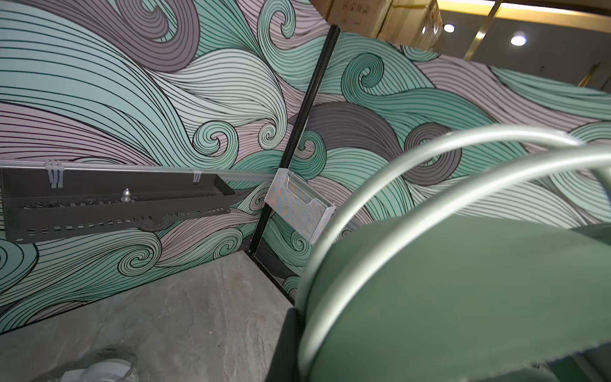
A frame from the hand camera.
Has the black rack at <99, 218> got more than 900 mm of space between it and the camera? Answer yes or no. no
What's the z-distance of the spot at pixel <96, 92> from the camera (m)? 0.423 m
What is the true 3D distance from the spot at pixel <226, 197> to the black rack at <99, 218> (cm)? 26.4 cm
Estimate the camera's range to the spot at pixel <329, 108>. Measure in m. 0.818 m
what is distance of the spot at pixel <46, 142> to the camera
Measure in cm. 40.8 cm
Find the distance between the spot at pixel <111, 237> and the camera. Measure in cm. 58.7 cm
